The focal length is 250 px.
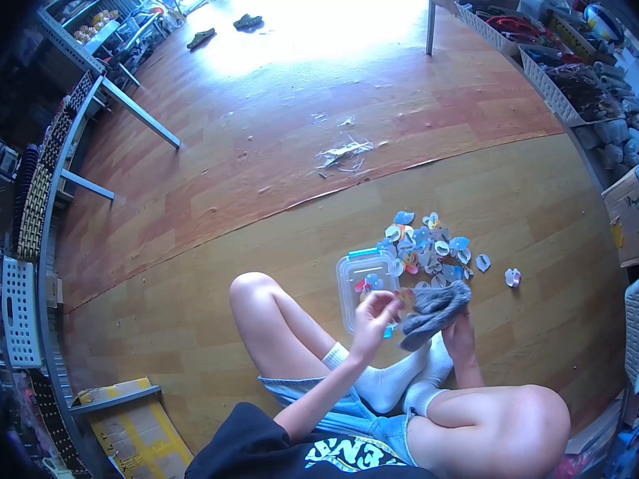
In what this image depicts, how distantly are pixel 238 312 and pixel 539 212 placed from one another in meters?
0.854

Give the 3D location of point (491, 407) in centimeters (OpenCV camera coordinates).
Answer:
(17.9, 17.9, 16.5)

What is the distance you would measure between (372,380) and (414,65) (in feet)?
3.422

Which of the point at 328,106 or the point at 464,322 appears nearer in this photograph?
the point at 464,322

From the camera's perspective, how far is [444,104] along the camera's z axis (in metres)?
0.649

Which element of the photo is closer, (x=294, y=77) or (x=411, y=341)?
(x=411, y=341)

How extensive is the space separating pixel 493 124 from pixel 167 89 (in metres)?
1.612

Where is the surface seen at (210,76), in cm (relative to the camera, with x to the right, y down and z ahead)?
(-56.4, -82.6, 95.1)

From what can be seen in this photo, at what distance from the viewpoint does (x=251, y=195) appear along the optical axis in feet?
2.379

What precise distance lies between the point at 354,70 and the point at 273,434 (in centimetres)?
105.9

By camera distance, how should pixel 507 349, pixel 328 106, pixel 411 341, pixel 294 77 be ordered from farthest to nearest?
pixel 294 77
pixel 328 106
pixel 507 349
pixel 411 341

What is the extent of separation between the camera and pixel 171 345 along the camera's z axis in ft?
2.218

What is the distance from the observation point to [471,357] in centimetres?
33.9

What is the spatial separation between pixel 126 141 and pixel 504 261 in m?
1.826

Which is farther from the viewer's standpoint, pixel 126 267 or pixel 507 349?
pixel 126 267

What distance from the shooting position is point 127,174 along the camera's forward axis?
0.947 meters

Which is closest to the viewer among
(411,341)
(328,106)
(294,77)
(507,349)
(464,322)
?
(464,322)

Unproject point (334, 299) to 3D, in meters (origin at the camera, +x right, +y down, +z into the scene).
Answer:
(0.038, 0.153, 0.613)

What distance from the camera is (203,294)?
26.98 inches

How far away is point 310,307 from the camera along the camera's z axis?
62.5cm

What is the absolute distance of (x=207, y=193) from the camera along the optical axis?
2.523 ft

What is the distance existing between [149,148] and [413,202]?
1.207 meters

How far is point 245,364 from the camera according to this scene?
2.021 ft
